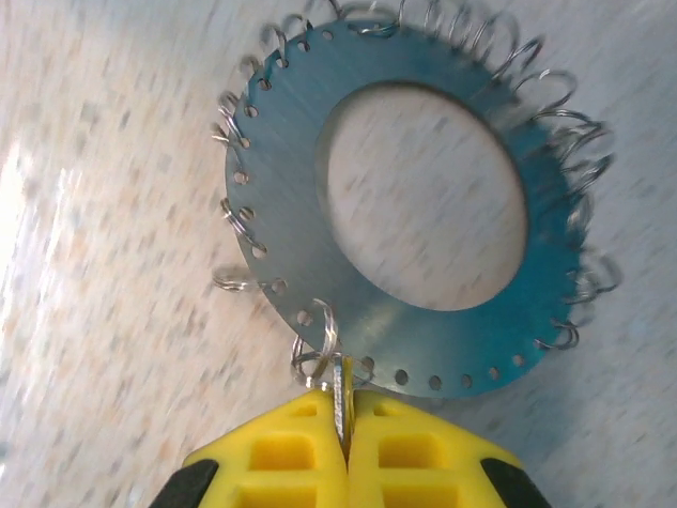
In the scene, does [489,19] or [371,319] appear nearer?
[371,319]

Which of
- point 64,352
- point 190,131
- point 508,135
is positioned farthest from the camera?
point 508,135

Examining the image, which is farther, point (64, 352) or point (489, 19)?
point (489, 19)

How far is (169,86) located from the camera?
140 millimetres

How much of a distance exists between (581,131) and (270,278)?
0.503 ft

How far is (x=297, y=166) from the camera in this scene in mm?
145

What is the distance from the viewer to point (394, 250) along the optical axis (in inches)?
5.89

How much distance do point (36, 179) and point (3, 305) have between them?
1.48 inches

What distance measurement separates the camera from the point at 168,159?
135mm

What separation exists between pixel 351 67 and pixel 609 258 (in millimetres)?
132

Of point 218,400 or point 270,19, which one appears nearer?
point 218,400

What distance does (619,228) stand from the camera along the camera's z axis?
0.18 meters

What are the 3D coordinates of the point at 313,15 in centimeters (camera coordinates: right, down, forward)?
(-0.9, -9.2, 16.1)

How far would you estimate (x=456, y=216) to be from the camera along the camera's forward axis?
159 mm

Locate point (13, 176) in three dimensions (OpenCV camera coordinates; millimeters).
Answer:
(-96, -23, 123)

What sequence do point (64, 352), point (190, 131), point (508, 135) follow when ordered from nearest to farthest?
point (64, 352), point (190, 131), point (508, 135)

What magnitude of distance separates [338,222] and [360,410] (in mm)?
78

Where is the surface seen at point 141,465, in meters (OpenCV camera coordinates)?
(-0.055, 0.060, 0.116)

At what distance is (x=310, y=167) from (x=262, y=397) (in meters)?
0.08

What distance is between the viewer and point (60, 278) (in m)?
0.12

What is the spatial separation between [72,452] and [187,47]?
131 millimetres

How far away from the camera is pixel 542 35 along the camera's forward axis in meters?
0.19

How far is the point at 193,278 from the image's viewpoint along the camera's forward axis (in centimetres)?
13.0
